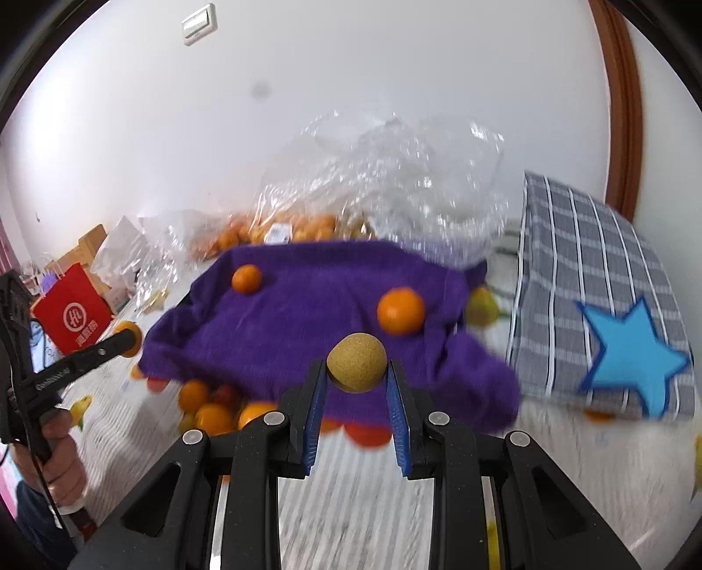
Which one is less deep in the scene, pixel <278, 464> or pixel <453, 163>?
Weighing pixel <278, 464> against pixel <453, 163> for camera distance, the nearer is pixel <278, 464>.

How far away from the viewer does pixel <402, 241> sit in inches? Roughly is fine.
From the lens, pixel <402, 241> is about 12 inches away.

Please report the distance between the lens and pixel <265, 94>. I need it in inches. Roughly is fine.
Pixel <265, 94> is at a depth of 15 inches.

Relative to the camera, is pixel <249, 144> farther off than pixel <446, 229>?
Yes.

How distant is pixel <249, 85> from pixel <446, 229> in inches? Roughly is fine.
The real-world distance between pixel <446, 229> and pixel <249, 85> is approximately 18 inches.

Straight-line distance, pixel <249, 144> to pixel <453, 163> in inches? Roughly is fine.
Between pixel <249, 144> and pixel <453, 163>, the distance is 16 inches.

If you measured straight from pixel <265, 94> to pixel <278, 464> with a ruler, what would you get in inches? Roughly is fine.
Pixel <278, 464> lies at a distance from pixel <265, 94> of about 22 inches.

